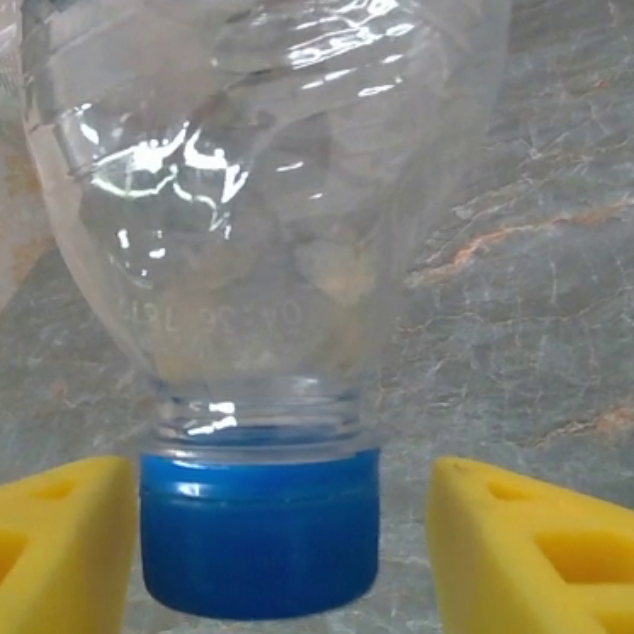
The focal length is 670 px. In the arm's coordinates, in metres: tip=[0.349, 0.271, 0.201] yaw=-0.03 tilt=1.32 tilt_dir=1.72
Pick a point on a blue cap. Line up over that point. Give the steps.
Blue cap: pixel (276, 541)
Where the gripper would land: (283, 489)
Gap right in the image ≈ 0.006 m
Gap up in the image ≈ -0.012 m
Image right, in the arm's axes = (cos(yaw), sin(yaw)) = (cos(-0.03), sin(-0.03)) = (1.000, -0.030)
Image up, in the arm's axes = (-sin(yaw), cos(yaw)) = (0.030, 1.000)
Move = gap right · image right + gap up · image up = 0.006 · (1.000, -0.030) + (-0.012) · (0.030, 1.000) = (0.006, -0.012) m
New position = tip + move = (0.349, 0.271) + (0.006, -0.012) = (0.355, 0.259) m
Distance to move = √(0.006² + (-0.012)²) = 0.013 m
Lined up before moving (within 0.02 m)? 0.013 < 0.02, so yes
